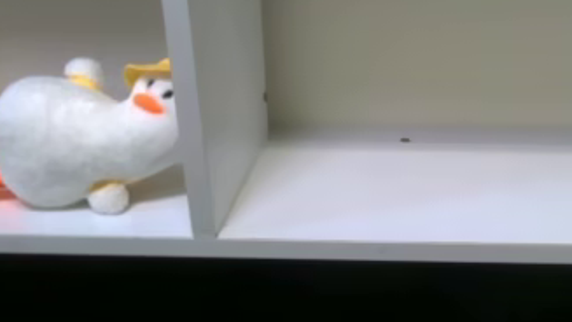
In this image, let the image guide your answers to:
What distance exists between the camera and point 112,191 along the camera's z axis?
1.155 ft

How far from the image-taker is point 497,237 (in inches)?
11.99

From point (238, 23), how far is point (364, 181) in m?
0.129

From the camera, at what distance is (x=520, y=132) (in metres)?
0.450

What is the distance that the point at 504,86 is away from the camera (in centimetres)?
44.7

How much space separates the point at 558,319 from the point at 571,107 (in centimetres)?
17.6

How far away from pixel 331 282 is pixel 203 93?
0.184 metres

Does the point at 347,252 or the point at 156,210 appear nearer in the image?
the point at 347,252

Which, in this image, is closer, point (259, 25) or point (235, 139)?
point (235, 139)

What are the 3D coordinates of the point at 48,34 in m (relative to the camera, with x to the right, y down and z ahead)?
(-0.177, -0.094, 0.474)

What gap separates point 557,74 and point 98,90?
0.332 m

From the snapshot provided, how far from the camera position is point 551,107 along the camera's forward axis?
447 millimetres

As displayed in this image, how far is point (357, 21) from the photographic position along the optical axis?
44.8 cm

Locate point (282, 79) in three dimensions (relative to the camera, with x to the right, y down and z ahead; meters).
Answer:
(-0.001, -0.064, 0.473)

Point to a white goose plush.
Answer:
(72, 140)

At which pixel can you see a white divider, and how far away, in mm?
(212,62), 325 mm

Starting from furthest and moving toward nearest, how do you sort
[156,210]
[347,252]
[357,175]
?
[357,175], [156,210], [347,252]

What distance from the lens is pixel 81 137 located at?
1.116 ft

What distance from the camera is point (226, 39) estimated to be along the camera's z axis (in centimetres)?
35.4
